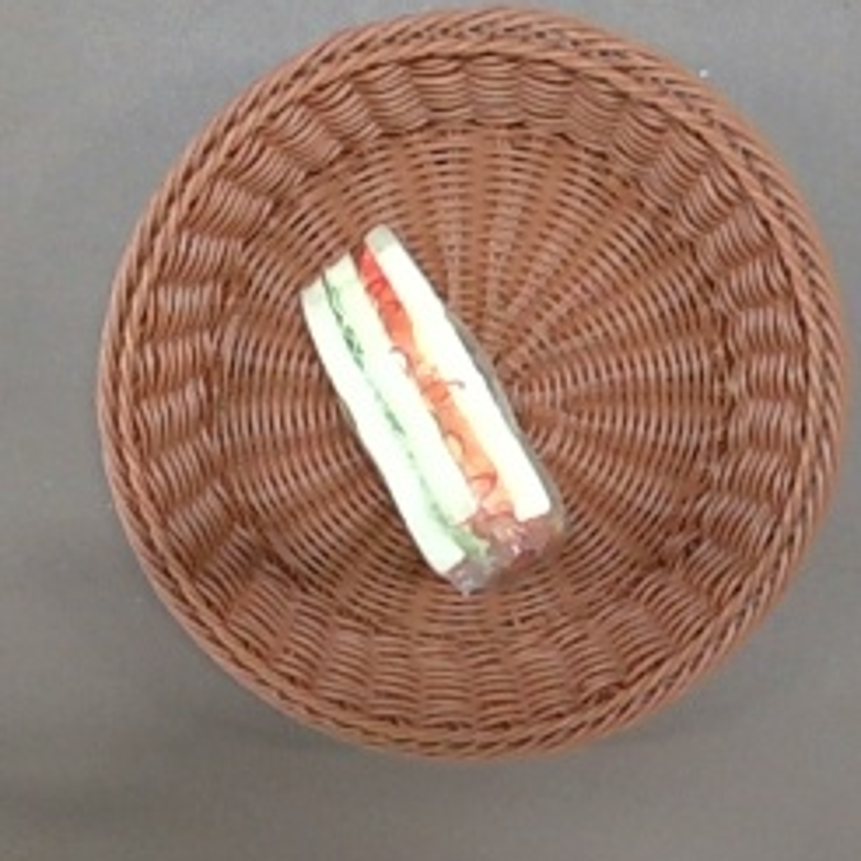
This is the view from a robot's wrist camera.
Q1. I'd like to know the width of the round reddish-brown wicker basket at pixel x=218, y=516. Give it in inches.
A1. Around 11.5 in

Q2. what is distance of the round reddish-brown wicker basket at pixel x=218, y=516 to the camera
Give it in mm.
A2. Around 579 mm

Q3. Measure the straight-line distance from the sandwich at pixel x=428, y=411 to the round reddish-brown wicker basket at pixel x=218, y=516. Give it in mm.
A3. Around 126 mm

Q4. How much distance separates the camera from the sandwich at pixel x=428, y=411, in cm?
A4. Around 49.3 cm

